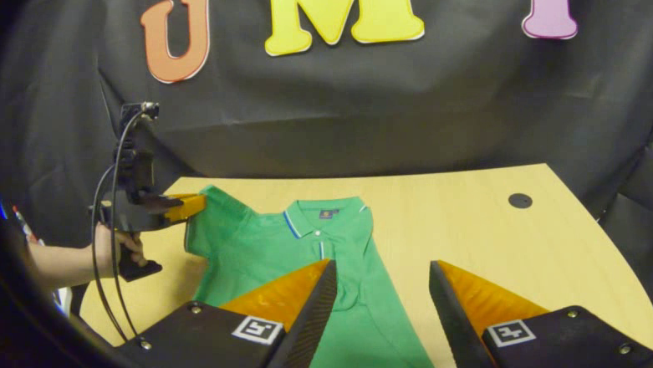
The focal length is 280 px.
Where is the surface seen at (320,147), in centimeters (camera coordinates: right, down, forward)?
(-1.5, -9.8, 64.1)

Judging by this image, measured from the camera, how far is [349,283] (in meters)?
0.395

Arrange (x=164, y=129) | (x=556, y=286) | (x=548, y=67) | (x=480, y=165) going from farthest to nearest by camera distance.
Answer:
(x=164, y=129) → (x=480, y=165) → (x=548, y=67) → (x=556, y=286)

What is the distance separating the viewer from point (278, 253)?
47.1 cm

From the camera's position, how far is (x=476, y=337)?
2.68 inches

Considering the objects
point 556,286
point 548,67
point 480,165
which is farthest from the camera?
point 480,165

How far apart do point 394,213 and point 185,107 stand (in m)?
0.640

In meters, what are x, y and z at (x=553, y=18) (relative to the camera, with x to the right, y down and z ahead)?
(0.440, -0.371, 0.288)

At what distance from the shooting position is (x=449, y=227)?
45.1cm

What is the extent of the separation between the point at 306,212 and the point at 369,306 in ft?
0.905

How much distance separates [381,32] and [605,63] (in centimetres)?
55.4

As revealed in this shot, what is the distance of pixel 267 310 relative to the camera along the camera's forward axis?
0.101 m

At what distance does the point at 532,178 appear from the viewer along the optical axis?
49.9 centimetres

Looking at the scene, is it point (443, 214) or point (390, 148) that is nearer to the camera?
point (443, 214)

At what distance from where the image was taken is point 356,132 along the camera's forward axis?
23.30 inches

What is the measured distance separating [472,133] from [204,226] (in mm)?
593

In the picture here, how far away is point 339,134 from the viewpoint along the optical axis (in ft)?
1.984

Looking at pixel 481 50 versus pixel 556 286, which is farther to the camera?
pixel 481 50

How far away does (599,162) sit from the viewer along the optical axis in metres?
0.456

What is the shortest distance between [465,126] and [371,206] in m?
0.288

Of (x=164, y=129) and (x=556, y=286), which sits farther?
(x=164, y=129)

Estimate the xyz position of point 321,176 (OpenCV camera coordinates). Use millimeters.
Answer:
(-13, -23, 698)

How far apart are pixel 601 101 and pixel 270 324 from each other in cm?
77.4
